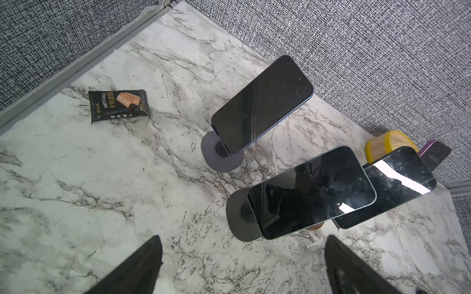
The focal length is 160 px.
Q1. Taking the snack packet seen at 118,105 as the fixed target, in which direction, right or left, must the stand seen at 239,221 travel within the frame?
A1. left

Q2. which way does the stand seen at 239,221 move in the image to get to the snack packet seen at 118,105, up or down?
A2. up

